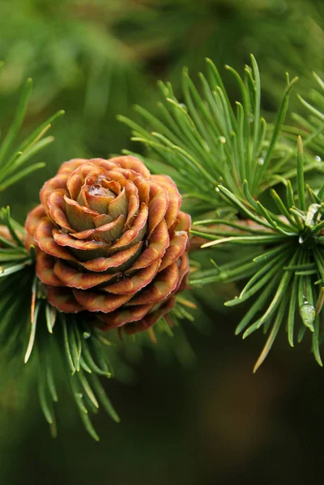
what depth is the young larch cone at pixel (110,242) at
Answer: It's about 12.6 cm away.
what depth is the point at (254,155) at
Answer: It's about 14.3 cm away.
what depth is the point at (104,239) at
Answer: It's about 12.5 cm away.
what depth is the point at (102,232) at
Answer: It's about 12.4 cm away.
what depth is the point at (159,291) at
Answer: It's about 12.7 cm away.
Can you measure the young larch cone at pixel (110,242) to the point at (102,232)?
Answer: Straight line: 0.3 cm.
